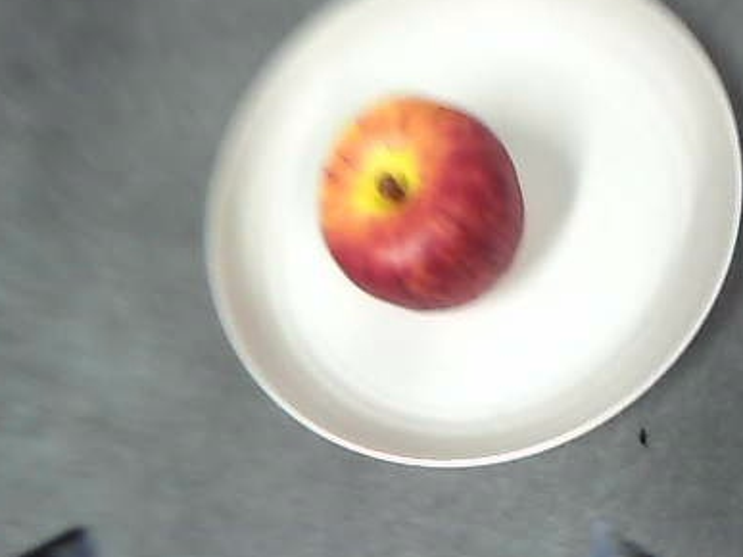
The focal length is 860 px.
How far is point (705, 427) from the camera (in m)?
0.305
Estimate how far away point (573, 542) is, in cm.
31.1
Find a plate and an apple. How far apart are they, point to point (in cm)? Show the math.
Plate: at (601, 96), depth ≈ 34.0 cm
Apple: at (417, 198), depth ≈ 28.7 cm
Gap in the image plane ≈ 9.1 cm
Depth gap = 34.0 - 28.7 = 5.3 cm
Straight-line distance = √(gap in the image plane² + depth gap²) = √(9.1² + 5.3²) = 10.5 cm
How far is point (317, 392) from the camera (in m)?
0.345
